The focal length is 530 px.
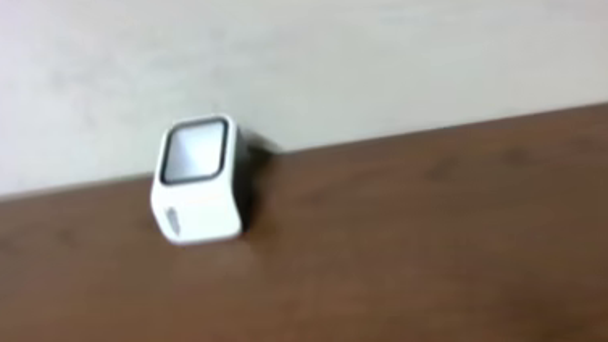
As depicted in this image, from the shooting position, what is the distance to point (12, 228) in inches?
27.40

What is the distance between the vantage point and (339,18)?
56.8 cm

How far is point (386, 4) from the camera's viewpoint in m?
0.550

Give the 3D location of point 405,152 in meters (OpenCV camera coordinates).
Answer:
(0.120, -0.022, 0.607)

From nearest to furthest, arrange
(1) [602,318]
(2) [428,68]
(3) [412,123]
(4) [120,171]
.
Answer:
(1) [602,318]
(2) [428,68]
(3) [412,123]
(4) [120,171]

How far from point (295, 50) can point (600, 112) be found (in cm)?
35.5

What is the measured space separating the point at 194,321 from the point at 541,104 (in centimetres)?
44.4

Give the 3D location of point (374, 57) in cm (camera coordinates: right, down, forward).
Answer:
(8.0, -12.6, 58.6)

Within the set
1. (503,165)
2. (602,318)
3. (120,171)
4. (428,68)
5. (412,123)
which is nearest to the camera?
(602,318)

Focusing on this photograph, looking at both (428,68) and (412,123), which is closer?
(428,68)

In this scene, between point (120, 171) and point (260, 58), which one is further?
point (120, 171)

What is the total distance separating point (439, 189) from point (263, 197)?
0.199 metres

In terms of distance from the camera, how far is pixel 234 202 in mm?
541

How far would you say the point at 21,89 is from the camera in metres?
0.689

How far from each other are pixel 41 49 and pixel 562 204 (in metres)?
0.595

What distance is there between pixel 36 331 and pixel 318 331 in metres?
0.286

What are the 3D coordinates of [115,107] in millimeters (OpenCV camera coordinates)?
(-227, -76, 682)

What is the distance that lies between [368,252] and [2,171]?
1.822 ft

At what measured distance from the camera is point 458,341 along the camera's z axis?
1.273ft

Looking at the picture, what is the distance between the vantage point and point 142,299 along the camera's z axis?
1.725 feet

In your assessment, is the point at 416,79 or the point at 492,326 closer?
the point at 492,326

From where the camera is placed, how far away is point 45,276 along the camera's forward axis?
1.958 feet

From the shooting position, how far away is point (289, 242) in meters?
0.533
